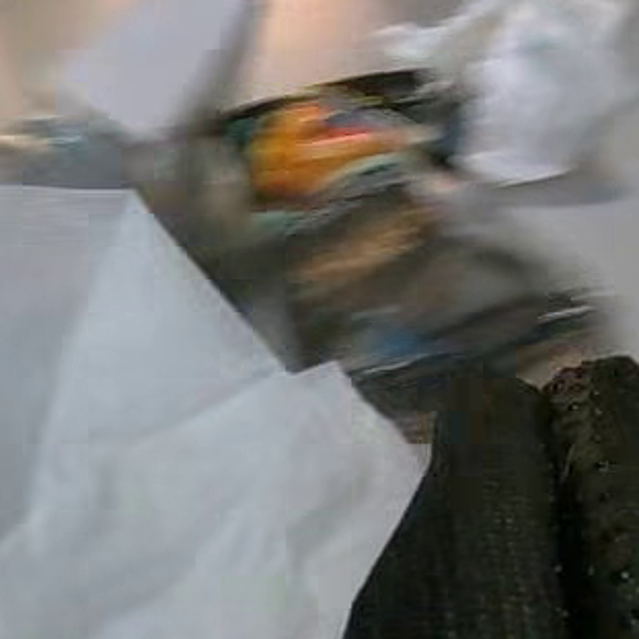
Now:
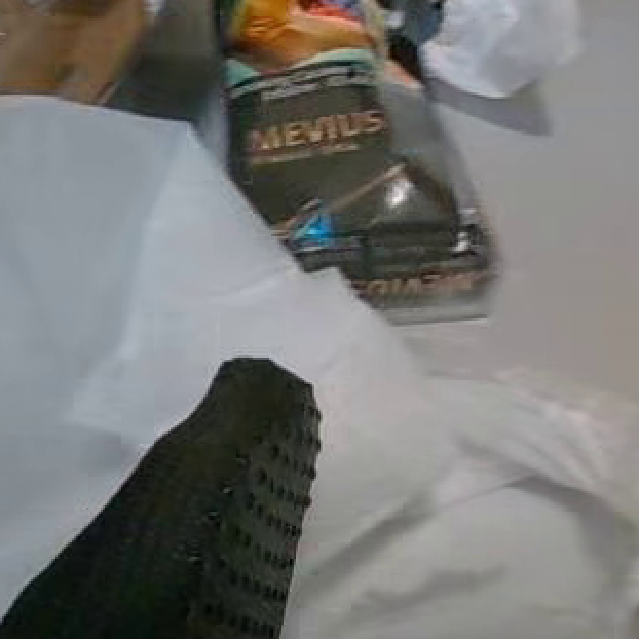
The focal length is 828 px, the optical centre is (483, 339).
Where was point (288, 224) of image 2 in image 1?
[349, 348]
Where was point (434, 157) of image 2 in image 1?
[498, 232]
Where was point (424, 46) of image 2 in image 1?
[466, 154]
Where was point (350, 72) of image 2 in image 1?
[382, 178]
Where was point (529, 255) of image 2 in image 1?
out of view
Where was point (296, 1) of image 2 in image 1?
[313, 136]
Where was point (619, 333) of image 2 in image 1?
out of view
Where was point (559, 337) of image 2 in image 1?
out of view
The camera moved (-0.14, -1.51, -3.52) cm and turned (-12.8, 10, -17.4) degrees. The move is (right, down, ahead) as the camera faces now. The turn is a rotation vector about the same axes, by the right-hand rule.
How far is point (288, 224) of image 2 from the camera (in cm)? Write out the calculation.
Match in image 1: (349, 348)
Lens distortion: small
Corrected for the turn = (349, 348) rotated by (12.8, -10, 17.4) degrees = (223, 92)
Parallax in y = 92 − 224 = -132 px
Pixels from centre = 92 − 339 = -247 px
Depth = (focal length × move down − pixels from centre × move ahead) / parallax = (828 × (-1.51) − (-247) × (-3.52)) / (-132) = (-1250.28 − 869.44) / (-132) = -2119.72 / (-132) = 16.1 cm
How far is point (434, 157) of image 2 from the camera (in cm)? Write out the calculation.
Match in image 1: (498, 232)
Lens distortion: small
Corrected for the turn = (498, 232) rotated by (12.8, -10, 17.4) degrees = (414, 23)
Parallax in y = 23 − 157 = -134 px
Pixels from centre = 23 − 339 = -316 px
Depth = (focal length × move down − pixels from centre × move ahead) / parallax = (828 × (-1.51) − (-316) × (-3.52)) / (-134) = (-1250.28 − 1112.32) / (-134) = -2362.6 / (-134) = 17.6 cm
